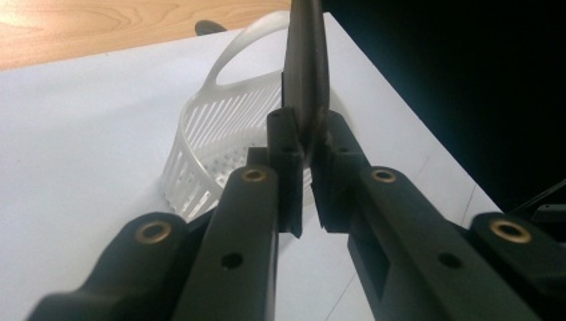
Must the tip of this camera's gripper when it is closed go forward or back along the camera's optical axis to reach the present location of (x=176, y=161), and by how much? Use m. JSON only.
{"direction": "forward", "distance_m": 0.066}

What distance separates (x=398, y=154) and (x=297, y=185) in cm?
36.4

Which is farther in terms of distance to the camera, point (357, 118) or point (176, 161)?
point (357, 118)

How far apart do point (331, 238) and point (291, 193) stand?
8.35 inches

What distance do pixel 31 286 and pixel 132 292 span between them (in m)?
0.17

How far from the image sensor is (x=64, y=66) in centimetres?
23.2

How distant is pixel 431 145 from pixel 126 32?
46.0cm

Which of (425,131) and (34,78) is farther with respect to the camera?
(425,131)

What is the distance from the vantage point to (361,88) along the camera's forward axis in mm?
447

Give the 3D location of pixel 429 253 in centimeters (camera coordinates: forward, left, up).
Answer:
(5.6, -2.8, -1.8)

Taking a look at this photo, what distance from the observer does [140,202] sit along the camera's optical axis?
0.699ft

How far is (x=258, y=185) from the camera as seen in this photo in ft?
0.26

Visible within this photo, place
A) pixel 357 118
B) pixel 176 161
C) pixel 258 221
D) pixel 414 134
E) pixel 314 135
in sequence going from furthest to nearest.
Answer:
pixel 414 134 > pixel 357 118 > pixel 176 161 > pixel 314 135 > pixel 258 221

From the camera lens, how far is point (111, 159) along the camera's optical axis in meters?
0.22

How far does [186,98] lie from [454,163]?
0.44m

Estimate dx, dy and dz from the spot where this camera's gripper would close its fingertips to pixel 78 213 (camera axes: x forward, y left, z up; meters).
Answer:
(0.083, 0.141, -0.039)

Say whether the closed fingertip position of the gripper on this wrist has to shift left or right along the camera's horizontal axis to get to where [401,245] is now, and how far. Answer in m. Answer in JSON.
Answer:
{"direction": "right", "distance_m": 0.019}

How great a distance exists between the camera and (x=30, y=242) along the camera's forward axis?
172mm

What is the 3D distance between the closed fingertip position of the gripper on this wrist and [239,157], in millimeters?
172

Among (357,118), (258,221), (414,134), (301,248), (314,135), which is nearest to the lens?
(258,221)

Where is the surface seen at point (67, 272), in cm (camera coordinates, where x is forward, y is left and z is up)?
(17.4, 13.1, -6.7)

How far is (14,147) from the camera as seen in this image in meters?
0.19

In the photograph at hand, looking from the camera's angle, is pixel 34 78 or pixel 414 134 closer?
pixel 34 78

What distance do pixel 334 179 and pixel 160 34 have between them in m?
0.32

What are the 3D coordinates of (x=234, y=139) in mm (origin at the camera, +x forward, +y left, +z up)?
(272, 46, 20)

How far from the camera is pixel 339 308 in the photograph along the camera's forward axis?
0.832ft

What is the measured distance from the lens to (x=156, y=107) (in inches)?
10.11
